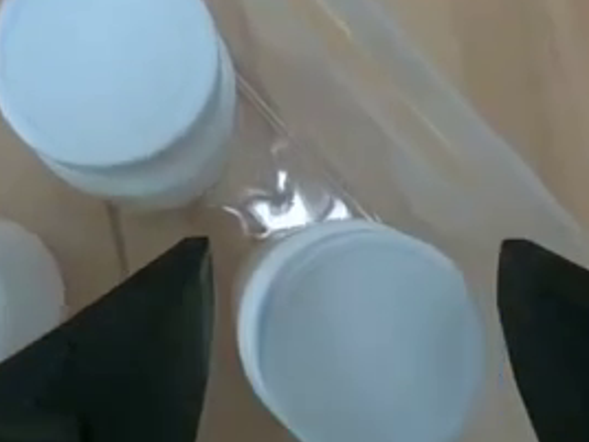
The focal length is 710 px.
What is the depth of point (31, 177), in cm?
17.7
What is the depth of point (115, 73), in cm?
10.6
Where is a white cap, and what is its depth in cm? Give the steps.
Location: (359, 313)
Endpoints: (240, 346), (484, 346)
Size in the image = 484 − 240 = 244 px
Actual size ≈ 3.7 cm
Distance = focal length × actual size ÷ size in the image = 710 × 3.7 ÷ 244 = 10.8 cm
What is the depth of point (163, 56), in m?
0.107
